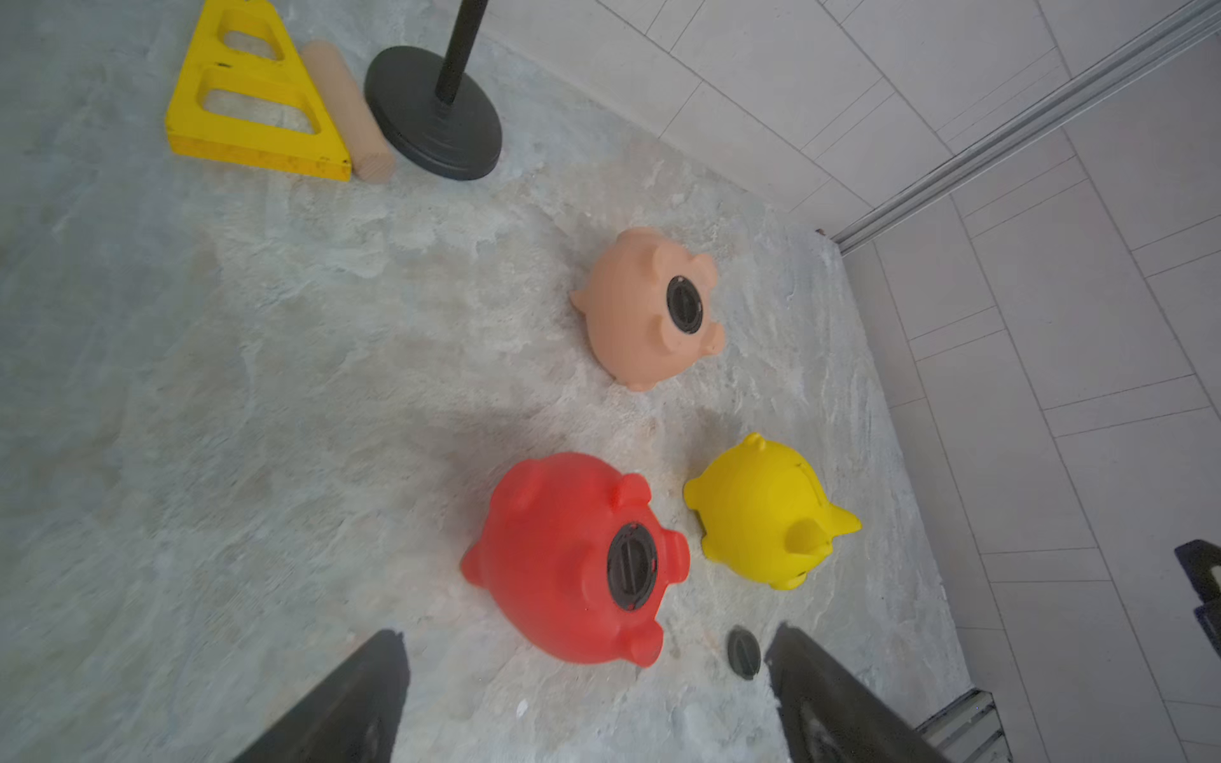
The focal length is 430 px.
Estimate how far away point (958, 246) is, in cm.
69.6
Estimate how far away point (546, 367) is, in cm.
35.3
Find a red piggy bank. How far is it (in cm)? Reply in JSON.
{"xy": [574, 557], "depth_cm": 21.4}
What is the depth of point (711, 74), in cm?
52.9
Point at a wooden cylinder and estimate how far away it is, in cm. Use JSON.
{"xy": [337, 86], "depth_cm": 30.4}
